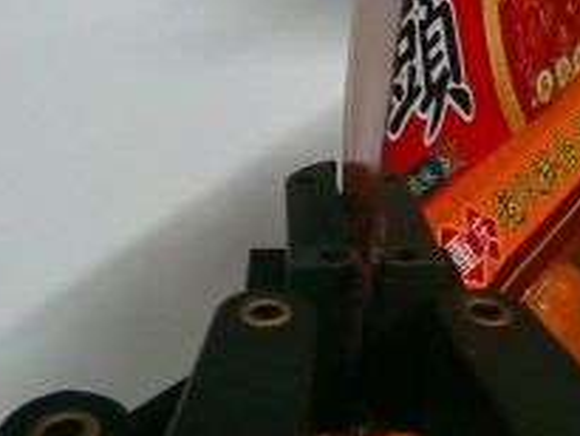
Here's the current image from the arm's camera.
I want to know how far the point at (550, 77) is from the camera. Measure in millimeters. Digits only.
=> 150
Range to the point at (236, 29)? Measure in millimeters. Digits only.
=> 344
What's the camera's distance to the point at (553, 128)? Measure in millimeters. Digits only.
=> 153
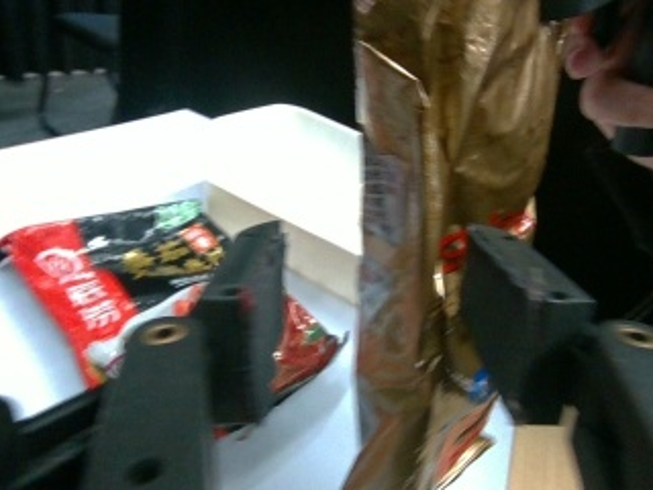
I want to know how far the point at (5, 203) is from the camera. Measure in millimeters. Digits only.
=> 353
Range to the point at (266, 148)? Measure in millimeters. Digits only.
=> 438
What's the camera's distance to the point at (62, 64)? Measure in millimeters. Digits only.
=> 2124
